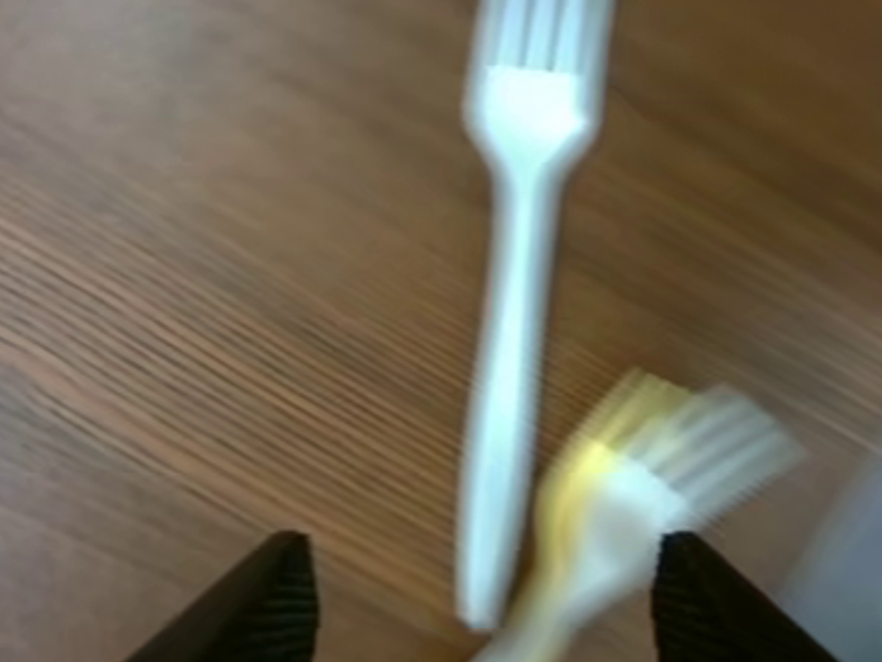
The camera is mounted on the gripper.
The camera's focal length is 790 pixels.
how far r the fingers from the white utensil handle at (505, 386)
No need to be exact. Around 104mm
